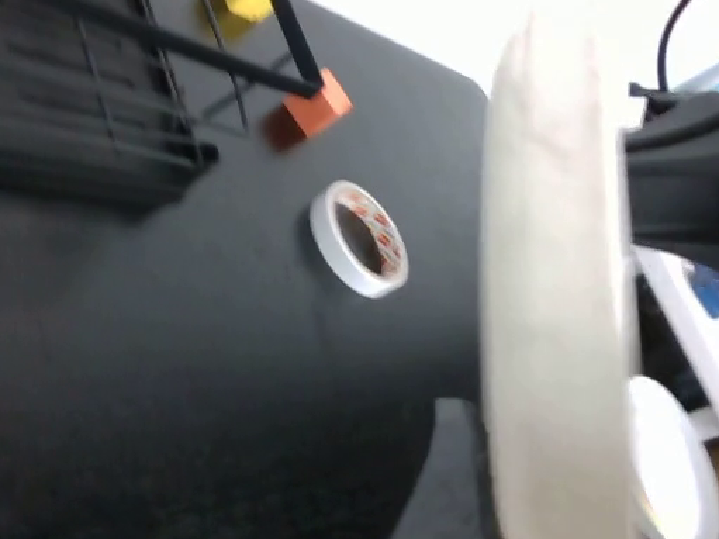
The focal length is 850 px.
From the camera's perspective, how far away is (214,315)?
53.5 centimetres

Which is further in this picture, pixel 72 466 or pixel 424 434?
pixel 424 434

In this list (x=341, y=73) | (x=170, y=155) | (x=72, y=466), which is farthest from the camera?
(x=341, y=73)

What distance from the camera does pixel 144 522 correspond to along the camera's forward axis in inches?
16.74

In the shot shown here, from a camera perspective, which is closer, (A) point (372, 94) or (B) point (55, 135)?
(B) point (55, 135)

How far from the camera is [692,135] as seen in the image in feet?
0.926

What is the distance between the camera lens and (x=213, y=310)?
21.12 inches

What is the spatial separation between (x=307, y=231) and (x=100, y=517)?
301 mm

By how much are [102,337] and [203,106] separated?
0.241 meters

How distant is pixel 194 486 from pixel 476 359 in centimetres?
35.9

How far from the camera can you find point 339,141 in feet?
2.535

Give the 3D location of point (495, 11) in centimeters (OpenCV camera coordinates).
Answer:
(16.9, -32.0, 105.1)

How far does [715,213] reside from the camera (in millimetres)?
285

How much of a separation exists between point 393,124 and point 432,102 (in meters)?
0.131

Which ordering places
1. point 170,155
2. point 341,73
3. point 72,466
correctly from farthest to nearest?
point 341,73 > point 170,155 > point 72,466

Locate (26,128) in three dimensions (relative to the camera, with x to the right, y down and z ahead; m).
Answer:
(-0.189, -0.080, 0.486)

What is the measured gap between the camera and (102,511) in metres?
0.411

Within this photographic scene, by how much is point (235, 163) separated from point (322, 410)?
0.197 m

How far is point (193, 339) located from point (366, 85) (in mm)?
445

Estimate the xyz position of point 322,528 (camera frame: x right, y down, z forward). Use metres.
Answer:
(-0.022, 0.155, 0.515)

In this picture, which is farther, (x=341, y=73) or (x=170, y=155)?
(x=341, y=73)

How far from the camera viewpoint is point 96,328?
462mm

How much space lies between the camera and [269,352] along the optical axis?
557 mm
